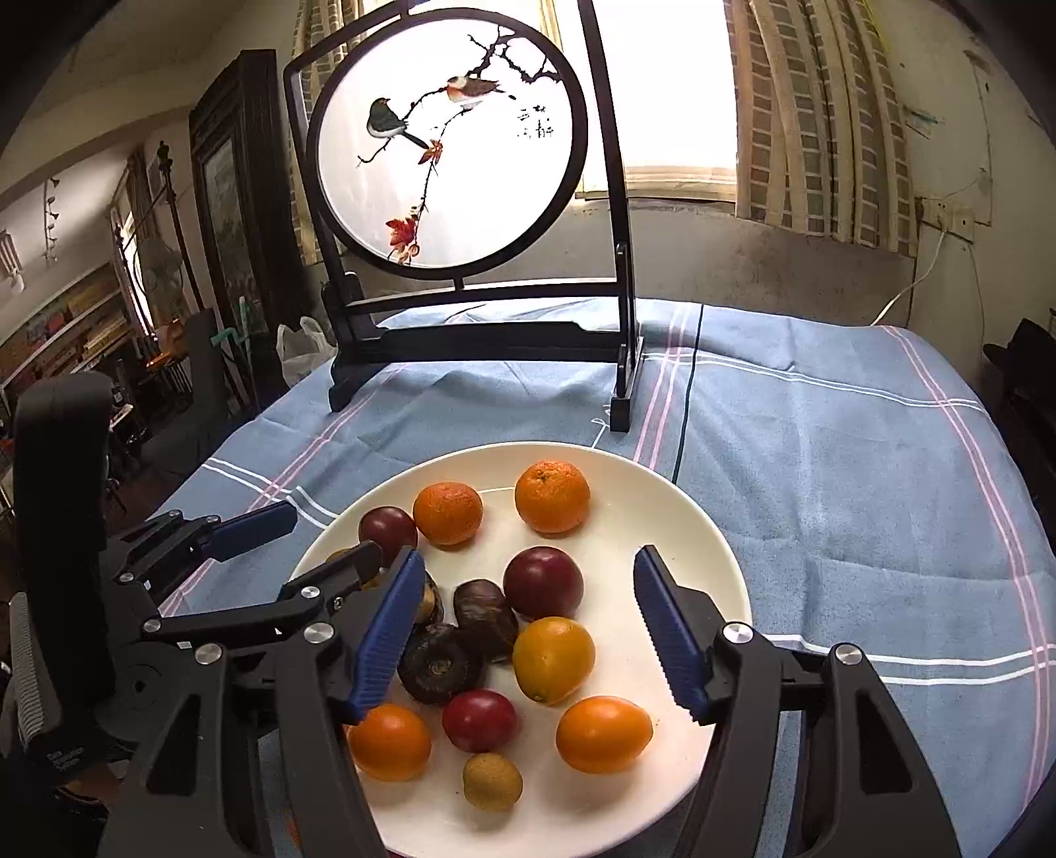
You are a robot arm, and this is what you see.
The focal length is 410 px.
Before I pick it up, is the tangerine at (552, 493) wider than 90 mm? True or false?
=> False
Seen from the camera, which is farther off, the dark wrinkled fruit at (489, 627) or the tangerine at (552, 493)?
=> Measured from the camera, the farther of the dark wrinkled fruit at (489, 627) and the tangerine at (552, 493) is the tangerine.
